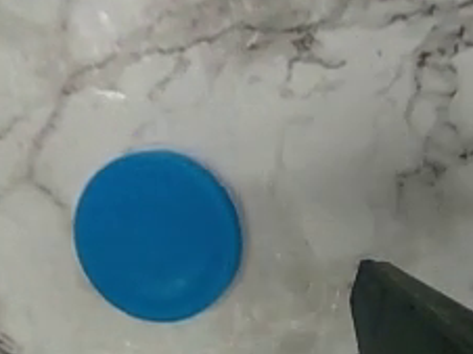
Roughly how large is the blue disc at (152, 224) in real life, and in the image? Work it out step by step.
Actual size ~ 5.0 cm
Edge pixels: (119, 158), (197, 313)
Apparent size = sqrt((197 - 119)**2 + (313 - 158)**2) = 174 px
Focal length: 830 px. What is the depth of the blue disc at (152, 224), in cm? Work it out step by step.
Distance from the camera = focal length * actual size / apparent size = 830 * 5.0 / 174 = 23.9 cm
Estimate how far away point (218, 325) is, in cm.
23.8
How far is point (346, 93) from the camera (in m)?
0.21
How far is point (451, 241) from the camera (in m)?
0.21
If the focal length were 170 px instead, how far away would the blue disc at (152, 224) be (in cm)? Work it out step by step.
Distance from the camera = focal length * actual size / apparent size = 170 * 5.0 / 174 = 4.9 cm
